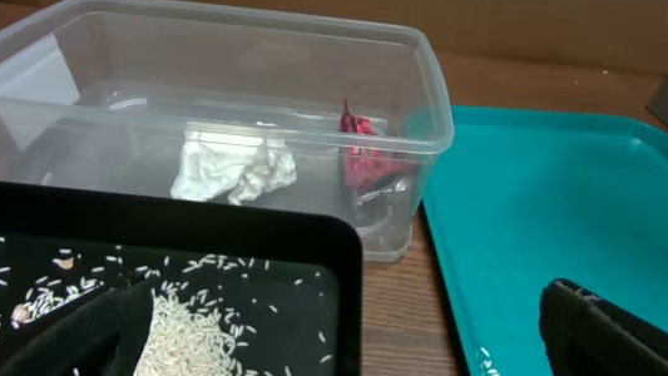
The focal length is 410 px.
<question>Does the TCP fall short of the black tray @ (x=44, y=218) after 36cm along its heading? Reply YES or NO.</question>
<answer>NO</answer>
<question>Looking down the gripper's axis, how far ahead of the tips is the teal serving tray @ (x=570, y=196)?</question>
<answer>24.4cm</answer>
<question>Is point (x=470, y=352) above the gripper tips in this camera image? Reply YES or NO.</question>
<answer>NO</answer>
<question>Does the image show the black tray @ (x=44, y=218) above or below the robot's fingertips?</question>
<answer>above</answer>
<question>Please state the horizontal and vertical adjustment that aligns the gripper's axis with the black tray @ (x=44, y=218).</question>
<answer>left by 20.1cm and down by 8.5cm</answer>
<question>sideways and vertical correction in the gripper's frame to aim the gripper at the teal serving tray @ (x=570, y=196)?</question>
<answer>right by 20.3cm and down by 12.7cm</answer>
